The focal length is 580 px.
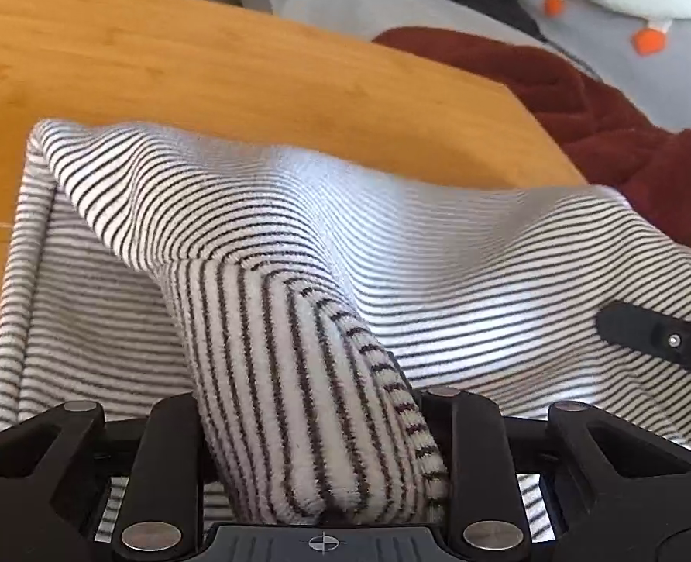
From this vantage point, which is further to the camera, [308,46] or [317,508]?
[308,46]

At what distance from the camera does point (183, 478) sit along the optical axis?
7.5 centimetres

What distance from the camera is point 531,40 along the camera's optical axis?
1091mm

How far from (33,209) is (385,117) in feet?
0.816

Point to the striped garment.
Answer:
[397, 243]

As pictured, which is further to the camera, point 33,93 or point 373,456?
point 33,93

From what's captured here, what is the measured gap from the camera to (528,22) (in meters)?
1.164

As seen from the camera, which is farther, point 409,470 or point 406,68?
point 406,68

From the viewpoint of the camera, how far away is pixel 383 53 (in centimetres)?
43.7

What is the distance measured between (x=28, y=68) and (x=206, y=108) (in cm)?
9.6

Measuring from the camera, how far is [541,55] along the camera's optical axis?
642 mm

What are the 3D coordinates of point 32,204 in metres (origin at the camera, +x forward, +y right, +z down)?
(0.157, -0.095, -0.022)

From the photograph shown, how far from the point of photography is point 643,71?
3.296 feet

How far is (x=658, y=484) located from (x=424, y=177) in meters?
0.269

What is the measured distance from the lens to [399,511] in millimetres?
80

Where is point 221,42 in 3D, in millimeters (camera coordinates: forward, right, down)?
(340, -78, -151)

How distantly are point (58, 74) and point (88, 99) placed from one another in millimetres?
27

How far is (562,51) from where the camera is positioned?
3.760 feet
